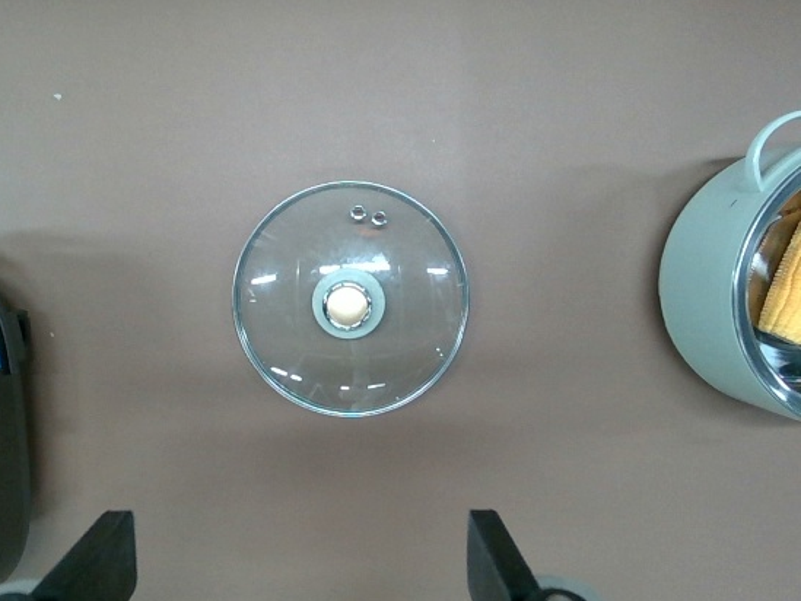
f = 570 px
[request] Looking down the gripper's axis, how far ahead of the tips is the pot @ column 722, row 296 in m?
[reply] 0.290
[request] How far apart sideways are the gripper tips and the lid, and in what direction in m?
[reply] 0.021 to the right
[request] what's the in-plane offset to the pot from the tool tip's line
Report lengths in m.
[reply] 0.317 to the right / 0.047 up
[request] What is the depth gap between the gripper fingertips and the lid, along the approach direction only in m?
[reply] 0.357
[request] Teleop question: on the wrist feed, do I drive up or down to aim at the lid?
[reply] up
